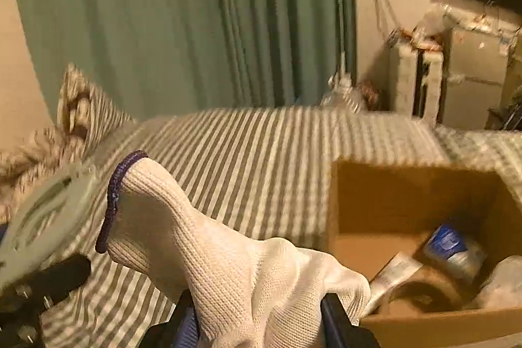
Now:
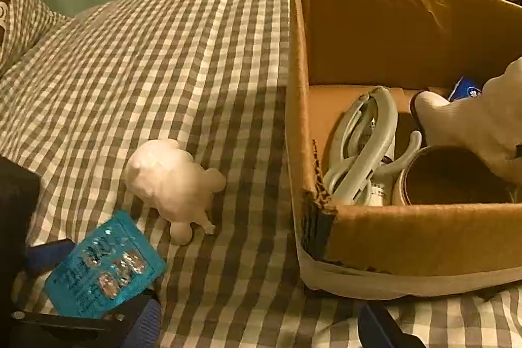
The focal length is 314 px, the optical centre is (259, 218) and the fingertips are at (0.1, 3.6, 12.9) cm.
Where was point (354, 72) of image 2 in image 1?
[367, 225]
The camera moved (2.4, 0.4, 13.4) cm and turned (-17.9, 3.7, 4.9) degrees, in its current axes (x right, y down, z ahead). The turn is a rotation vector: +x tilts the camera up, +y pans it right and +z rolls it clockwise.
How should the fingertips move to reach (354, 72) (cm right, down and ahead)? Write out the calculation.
In image 1: (367, 225)
Lens distortion: too large to triangulate
Depth by eye ≈ 22.9 cm
Right of the camera ≈ 7.8 cm
Down from the camera ≈ -12.0 cm
Offset = (right, down, depth) - fingertips = (7.8, -12.0, 22.9) - (0.1, 3.6, 12.9) = (7.7, -15.6, 10.0) cm
Between the fingers? no
